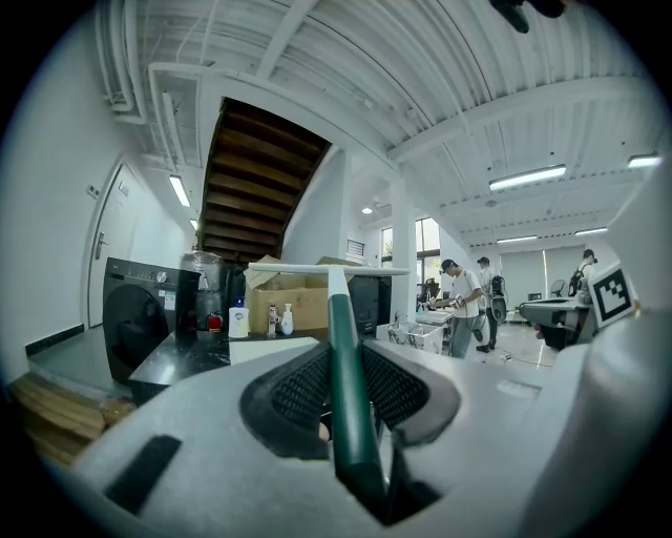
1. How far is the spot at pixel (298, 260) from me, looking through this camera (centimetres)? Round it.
213 centimetres
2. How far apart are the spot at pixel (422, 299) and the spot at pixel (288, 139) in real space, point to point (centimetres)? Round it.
279 centimetres
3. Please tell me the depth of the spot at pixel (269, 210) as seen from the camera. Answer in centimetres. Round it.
209 centimetres
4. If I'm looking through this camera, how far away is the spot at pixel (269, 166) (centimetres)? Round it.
165 centimetres
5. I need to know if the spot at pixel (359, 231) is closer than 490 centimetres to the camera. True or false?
false
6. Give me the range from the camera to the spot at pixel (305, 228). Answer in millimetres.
2107 millimetres
